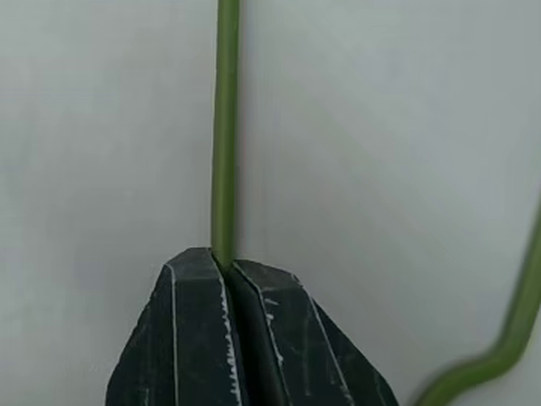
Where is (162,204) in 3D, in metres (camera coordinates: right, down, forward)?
(-0.020, 0.000, 0.107)

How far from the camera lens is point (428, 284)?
0.355 feet

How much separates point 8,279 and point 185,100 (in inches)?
1.83

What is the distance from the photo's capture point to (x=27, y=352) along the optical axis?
0.324ft

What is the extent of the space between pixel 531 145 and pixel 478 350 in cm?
4.0

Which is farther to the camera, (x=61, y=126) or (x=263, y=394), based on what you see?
(x=61, y=126)

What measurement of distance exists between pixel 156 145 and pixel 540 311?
0.07 metres

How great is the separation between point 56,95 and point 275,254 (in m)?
0.05

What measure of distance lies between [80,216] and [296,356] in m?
0.06

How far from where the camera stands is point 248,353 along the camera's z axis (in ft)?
0.23

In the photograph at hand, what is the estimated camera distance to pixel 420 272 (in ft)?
0.36

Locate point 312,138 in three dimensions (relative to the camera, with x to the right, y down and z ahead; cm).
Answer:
(0.7, -1.2, 11.3)

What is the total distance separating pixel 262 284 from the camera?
78mm

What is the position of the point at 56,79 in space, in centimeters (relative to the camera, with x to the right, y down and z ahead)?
(-4.1, -2.4, 11.1)

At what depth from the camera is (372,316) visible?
10.5 cm

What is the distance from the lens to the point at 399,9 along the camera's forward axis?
0.12 m

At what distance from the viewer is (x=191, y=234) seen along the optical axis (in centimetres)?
10.6

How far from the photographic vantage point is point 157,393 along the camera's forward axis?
6.1 cm

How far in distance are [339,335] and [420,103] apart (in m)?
0.06

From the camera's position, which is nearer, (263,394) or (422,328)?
(263,394)
